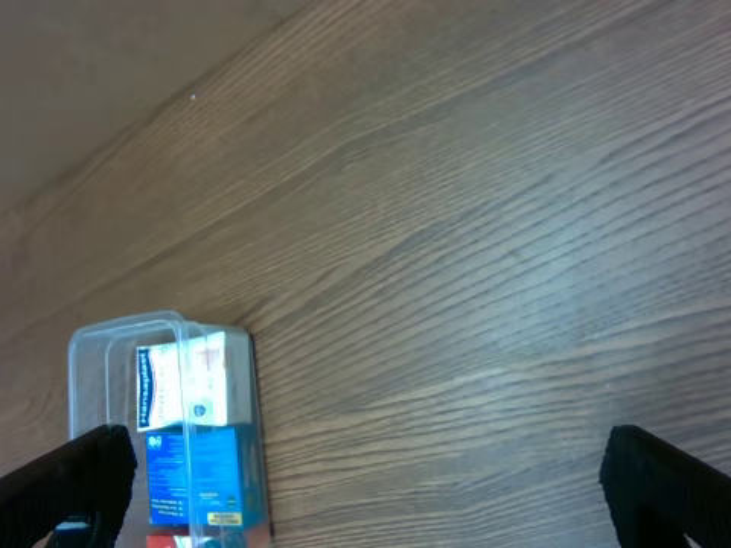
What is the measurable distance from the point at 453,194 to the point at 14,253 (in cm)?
58.1

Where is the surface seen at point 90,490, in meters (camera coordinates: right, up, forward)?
(-0.046, -0.036, 0.081)

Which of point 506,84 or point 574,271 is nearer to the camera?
point 574,271

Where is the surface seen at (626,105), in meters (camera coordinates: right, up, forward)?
(0.183, 0.118, 0.346)

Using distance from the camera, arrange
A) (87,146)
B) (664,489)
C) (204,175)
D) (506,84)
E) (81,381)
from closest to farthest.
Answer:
(664,489) → (506,84) → (81,381) → (204,175) → (87,146)

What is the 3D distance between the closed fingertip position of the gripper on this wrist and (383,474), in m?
0.327

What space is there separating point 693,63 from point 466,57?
0.520ft

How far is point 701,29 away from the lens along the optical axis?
1.085 ft

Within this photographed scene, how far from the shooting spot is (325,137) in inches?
17.71

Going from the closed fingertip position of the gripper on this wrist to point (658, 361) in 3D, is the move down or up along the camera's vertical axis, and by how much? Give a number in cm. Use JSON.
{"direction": "down", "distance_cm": 2.3}

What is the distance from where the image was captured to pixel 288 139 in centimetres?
46.7

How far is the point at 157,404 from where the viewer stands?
1.445 ft

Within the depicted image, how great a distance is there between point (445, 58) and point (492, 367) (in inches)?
9.94

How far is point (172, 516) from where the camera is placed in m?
0.438

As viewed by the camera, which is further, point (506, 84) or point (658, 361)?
point (506, 84)

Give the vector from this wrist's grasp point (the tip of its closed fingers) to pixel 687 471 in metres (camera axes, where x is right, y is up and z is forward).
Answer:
(0.049, 0.005, -0.022)

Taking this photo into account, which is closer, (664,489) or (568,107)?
(664,489)

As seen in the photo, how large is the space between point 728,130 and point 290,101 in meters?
0.350

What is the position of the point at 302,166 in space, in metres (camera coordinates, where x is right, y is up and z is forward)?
(-0.059, 0.099, 0.458)

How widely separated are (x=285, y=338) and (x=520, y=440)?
214 mm

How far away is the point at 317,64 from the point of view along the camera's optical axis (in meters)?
0.461

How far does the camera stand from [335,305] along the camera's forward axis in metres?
0.429

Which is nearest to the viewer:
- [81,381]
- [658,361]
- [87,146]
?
[658,361]

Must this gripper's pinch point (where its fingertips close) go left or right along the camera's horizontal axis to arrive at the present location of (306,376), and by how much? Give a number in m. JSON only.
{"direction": "left", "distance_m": 0.051}

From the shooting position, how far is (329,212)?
0.440 meters

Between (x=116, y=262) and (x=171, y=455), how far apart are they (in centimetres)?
23.2

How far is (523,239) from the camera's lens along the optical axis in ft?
1.207
